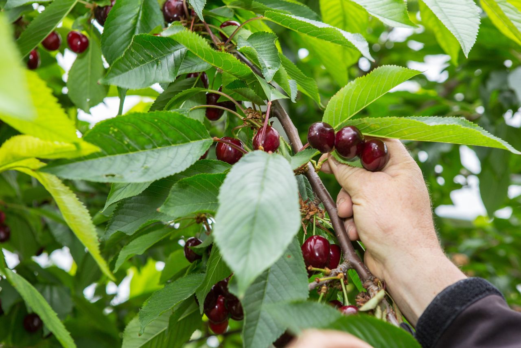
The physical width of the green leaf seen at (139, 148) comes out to 46 millimetres.
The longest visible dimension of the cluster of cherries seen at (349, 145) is 63 millimetres.
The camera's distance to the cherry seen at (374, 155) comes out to 531 millimetres.
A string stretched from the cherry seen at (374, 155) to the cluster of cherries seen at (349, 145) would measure 26 millimetres.
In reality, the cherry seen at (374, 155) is 25 millimetres wide.
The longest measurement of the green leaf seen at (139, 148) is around 114 millimetres.
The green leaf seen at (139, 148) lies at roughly 473 millimetres from the camera.
